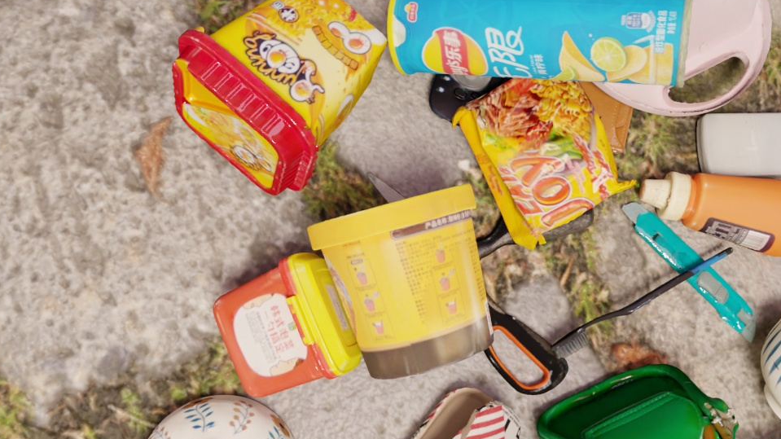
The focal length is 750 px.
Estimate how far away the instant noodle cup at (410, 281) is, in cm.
52.9
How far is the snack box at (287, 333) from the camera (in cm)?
53.4
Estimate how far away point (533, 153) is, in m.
0.565
